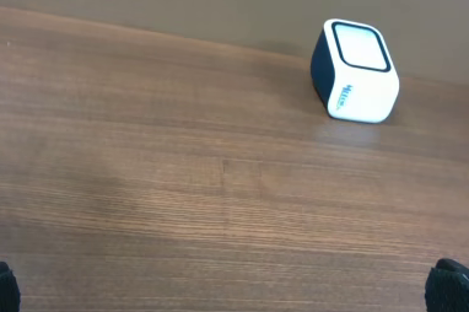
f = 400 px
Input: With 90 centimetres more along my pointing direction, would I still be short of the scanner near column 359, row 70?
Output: No
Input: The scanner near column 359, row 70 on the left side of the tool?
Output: No
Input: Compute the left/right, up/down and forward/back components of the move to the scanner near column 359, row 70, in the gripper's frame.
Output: Right 16.2 centimetres, down 6.2 centimetres, forward 40.0 centimetres
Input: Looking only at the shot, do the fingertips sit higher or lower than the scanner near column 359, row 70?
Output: Lower
